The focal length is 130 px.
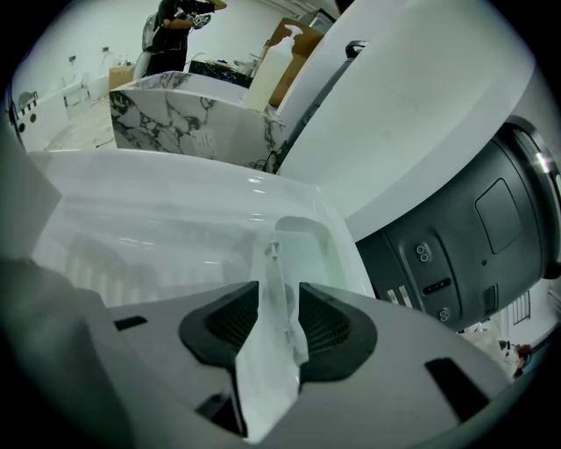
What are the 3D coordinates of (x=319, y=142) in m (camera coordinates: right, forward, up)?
(0.069, 0.211, 0.138)

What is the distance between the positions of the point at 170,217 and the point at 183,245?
26 mm

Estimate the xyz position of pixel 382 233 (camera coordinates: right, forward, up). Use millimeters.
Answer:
(311, 343, -42)

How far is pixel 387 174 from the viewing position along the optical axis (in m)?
0.121

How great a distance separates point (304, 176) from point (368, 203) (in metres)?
0.132

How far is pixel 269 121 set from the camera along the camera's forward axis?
0.972ft

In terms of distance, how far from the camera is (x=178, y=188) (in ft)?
0.321

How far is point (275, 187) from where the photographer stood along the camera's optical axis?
0.154 meters

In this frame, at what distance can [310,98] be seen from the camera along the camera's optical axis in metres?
0.730

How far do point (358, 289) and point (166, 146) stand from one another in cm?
49.3

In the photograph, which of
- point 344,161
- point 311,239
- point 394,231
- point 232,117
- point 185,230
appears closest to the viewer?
point 185,230

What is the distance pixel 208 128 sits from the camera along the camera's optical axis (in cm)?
26.5

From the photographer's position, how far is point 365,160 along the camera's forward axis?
142 mm

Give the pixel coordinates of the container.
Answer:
(301, 249)

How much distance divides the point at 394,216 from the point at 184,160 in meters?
0.389

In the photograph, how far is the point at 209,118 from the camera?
24.6cm

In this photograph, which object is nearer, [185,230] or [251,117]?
[185,230]

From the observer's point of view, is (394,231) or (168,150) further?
(394,231)
